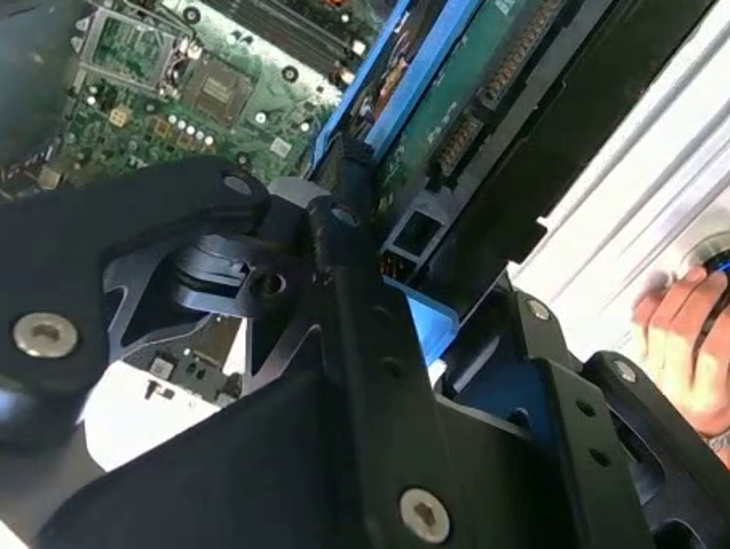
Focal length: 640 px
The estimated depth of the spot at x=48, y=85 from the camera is 41.1 cm.
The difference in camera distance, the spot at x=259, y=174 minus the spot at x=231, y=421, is 39.7 cm.
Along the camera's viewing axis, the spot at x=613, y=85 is 10.7 cm out.
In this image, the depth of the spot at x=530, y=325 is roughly 12.5 cm.
